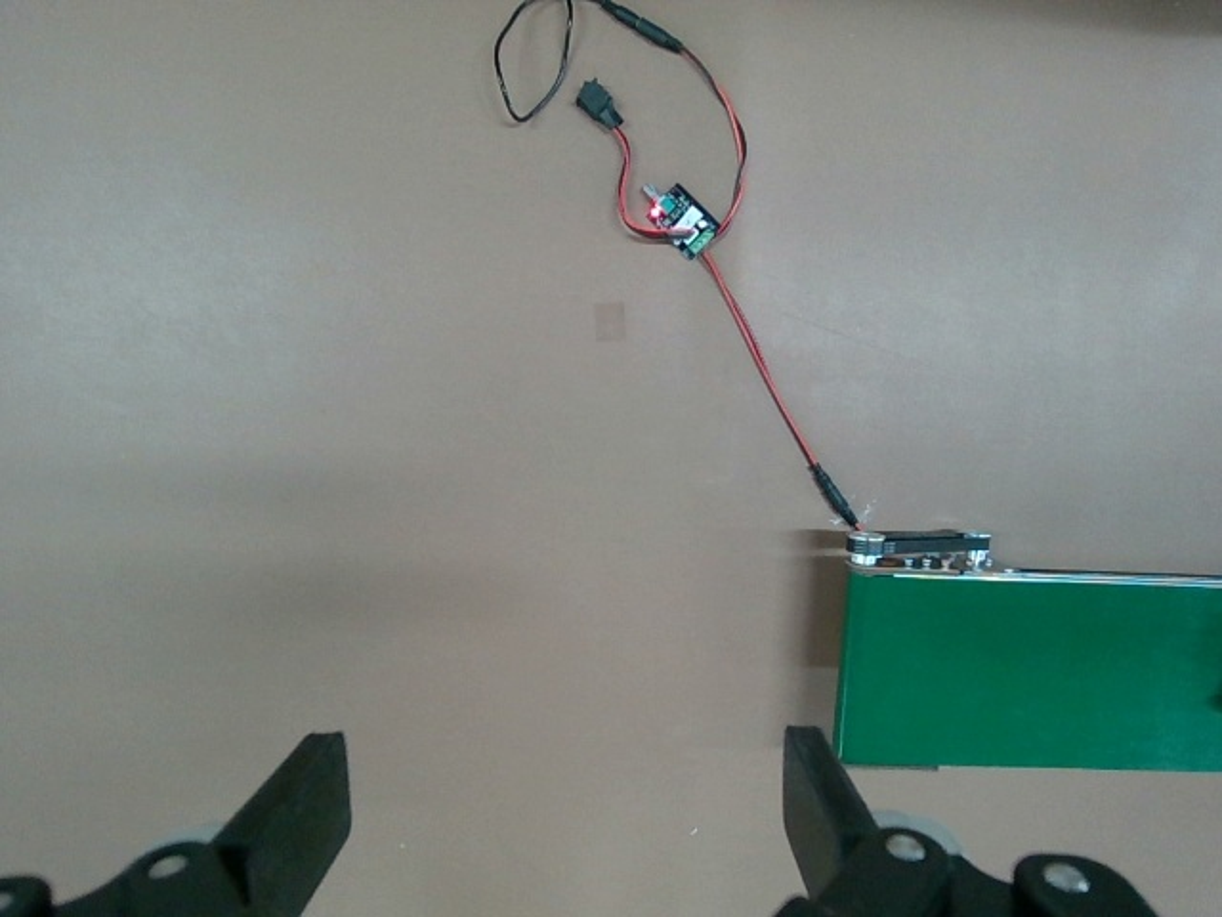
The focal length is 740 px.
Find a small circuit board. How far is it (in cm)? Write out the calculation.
Position in the image: (673, 211)
Endpoints: (647, 185), (708, 246)
Size in pixels = √((708 - 647)² + (246 - 185)²) = 86 px
Real size ≈ 6.6 cm
Depth = focal length · real size / size in pixels = 740 · 6.6 / 86 = 56.8 cm
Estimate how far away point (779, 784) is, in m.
0.636
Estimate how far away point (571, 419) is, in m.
0.591
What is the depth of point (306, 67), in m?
0.551
